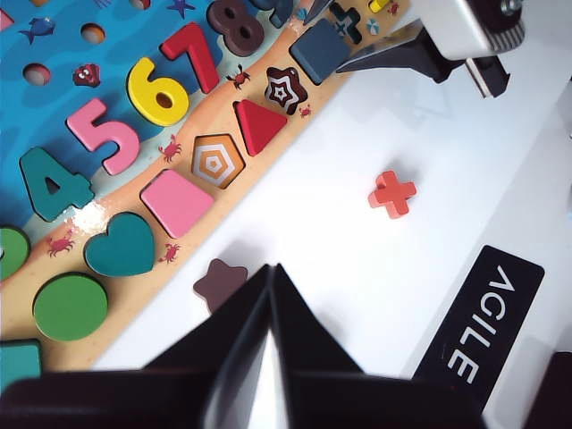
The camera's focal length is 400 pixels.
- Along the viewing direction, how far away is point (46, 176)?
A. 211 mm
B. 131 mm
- A
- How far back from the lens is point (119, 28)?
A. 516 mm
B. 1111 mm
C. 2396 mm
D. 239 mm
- D
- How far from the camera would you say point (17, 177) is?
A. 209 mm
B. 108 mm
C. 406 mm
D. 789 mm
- A
